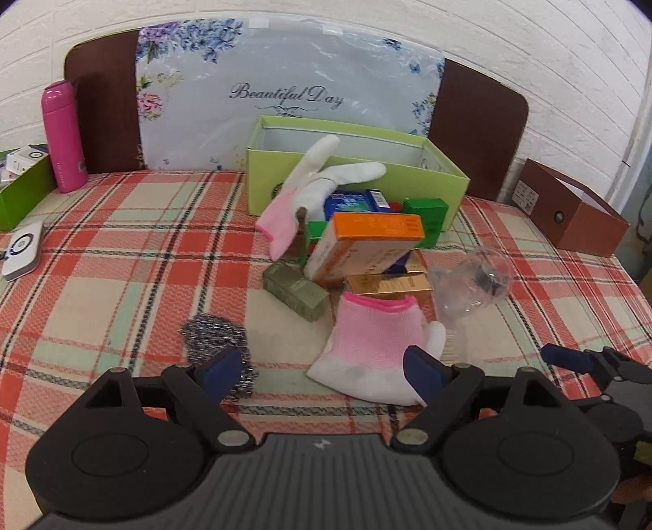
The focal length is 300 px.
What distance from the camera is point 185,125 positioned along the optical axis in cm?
40.3

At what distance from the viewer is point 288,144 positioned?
444mm

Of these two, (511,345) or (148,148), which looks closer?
(511,345)

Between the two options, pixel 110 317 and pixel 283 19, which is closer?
pixel 110 317

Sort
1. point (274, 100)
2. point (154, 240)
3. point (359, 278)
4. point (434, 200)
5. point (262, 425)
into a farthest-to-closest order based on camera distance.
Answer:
point (274, 100)
point (434, 200)
point (154, 240)
point (359, 278)
point (262, 425)

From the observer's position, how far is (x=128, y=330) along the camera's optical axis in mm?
220

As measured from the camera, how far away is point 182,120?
15.58 inches

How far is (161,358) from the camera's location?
0.21m

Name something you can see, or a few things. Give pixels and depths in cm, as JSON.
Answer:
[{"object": "light-green box", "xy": [408, 179], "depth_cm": 33.9}, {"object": "plaid bed cover", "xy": [122, 252], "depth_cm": 28.2}]

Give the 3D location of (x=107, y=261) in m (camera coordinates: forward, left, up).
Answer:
(0.270, 0.234, 0.016)

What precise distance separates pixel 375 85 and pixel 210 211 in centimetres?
31.1

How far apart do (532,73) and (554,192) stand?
0.24 m

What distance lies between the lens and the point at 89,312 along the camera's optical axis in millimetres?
220

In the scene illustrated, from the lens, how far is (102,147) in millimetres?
394

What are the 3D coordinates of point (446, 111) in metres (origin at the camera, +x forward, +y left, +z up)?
(0.430, -0.212, 0.279)

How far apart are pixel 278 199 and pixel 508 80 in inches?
19.59

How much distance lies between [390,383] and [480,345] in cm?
12.4

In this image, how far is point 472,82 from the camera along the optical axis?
39.2 cm
